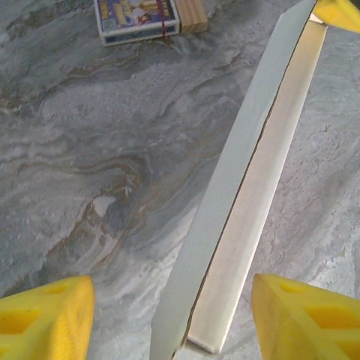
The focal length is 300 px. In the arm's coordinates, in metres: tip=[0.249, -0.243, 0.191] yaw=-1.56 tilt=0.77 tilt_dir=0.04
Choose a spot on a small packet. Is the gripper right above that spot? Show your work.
Small packet: at (142, 15)
Where the gripper would land: (176, 284)
Offset right in the picture ≈ -0.036 m
Offset up in the picture ≈ 0.278 m
Picture right, in the arm's axes = (cos(yaw), sin(yaw)) = (cos(-1.56), sin(-1.56)) = (0.011, -1.000)
Picture up, in the arm's axes = (-sin(yaw), cos(yaw)) = (1.000, 0.011)
Move = offset right × picture right + offset up × picture up = -0.036 × (0.011, -1.000) + 0.278 × (1.000, 0.011) = (0.278, 0.039) m
Target = tip + move = (0.249, -0.243) + (0.278, 0.039) = (0.527, -0.204) m
Distance to move = √(0.278² + 0.039²) = 0.281 m
Lined up (within 0.02 m)? 0.281 ≥ 0.02, so no
